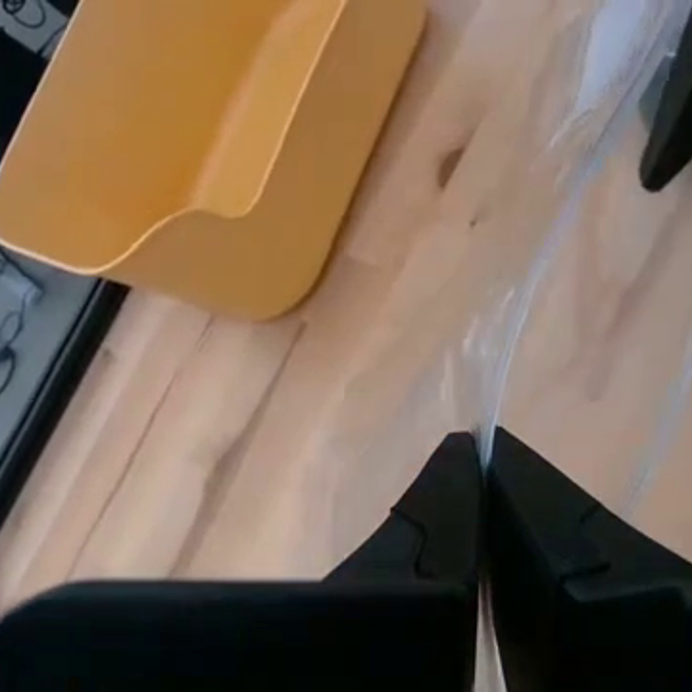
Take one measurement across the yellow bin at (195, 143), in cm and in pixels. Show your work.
Real size ≈ 20.1 cm
Opposite edges: (57, 57), (356, 182)
Apparent size = √((356 - 57)² + (182 - 57)²) = 324 px
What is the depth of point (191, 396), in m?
0.40
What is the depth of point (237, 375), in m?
0.39
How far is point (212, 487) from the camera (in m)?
0.37
